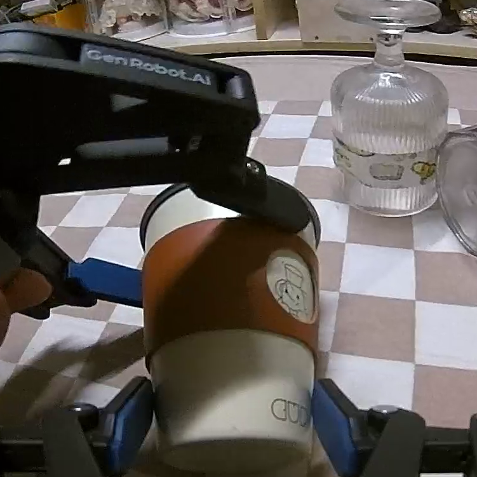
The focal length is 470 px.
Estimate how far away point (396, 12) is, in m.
0.220
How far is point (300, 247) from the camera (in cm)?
15.6
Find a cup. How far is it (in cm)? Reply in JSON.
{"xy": [227, 284], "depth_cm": 14.0}
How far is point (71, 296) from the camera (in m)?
0.203
